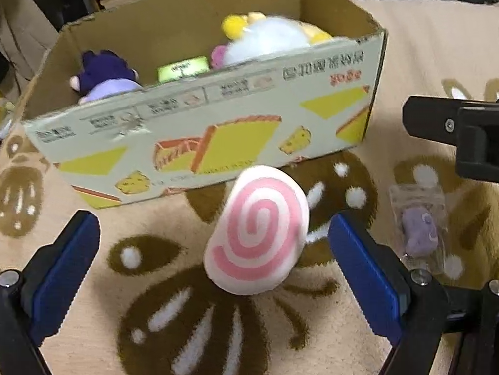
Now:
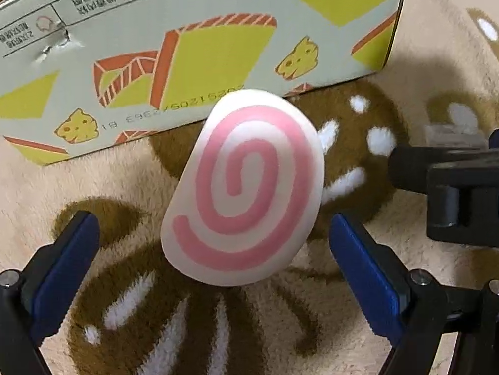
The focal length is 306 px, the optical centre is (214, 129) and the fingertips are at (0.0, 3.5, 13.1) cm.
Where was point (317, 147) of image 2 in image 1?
[304, 206]
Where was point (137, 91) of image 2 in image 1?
[182, 161]
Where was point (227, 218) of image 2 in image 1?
[247, 248]
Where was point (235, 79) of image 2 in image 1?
[250, 155]
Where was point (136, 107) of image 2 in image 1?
[180, 172]
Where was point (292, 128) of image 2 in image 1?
[288, 193]
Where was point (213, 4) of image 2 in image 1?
[241, 110]
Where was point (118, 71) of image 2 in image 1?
[172, 148]
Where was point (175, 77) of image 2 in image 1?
[210, 153]
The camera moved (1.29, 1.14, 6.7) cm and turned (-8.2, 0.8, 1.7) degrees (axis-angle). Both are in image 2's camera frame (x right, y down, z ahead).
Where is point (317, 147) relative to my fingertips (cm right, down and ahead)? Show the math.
Same point in image 1: (304, 206)
Lens distortion: too large to triangulate
Depth ≈ 11.3 cm
Right of the camera = (x − centre x) × depth ÷ focal length = (317 − 214) × 11.3 ÷ 306 = 3.8 cm
Down from the camera = (y − centre y) × depth ÷ focal length = (147 − 129) × 11.3 ÷ 306 = 0.7 cm
From the fingertips = (right, down, depth) − fingertips = (3.8, 0.7, 11.3) − (0.0, 3.5, 13.1) = (3.8, -2.8, -1.8) cm
Would closing now pinch that exact spot? no
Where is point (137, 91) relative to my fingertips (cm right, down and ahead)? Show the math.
Same point in image 1: (182, 161)
Lens distortion: small
With the camera's turn undone = (182, 161) rotated by (8.2, -0.8, -1.7) degrees = (178, 118)
Shift in x = 178 − 137 = 41 px
Pixels from centre = 178 − 214 = -36 px
Depth = (focal length × move right − pixels from centre × move ahead) ÷ shift = (306 × 1.29 − (-36) × 6.7) ÷ 41 = (394.74 − (-241.2)) ÷ 41 = 635.94 ÷ 41 = 15.5 cm
Right of the camera = (x − centre x) × depth ÷ focal length = (137 − 214) × 15.5 ÷ 306 = -3.9 cm
Down from the camera = (y − centre y) × depth ÷ focal length = (91 − 129) × 15.5 ÷ 306 = -1.9 cm
From the fingertips = (right, down, depth) − fingertips = (-3.9, -1.9, 15.5) − (0.0, 3.5, 13.1) = (-3.9, -5.4, 2.4) cm
Would closing now pinch that exact spot? no
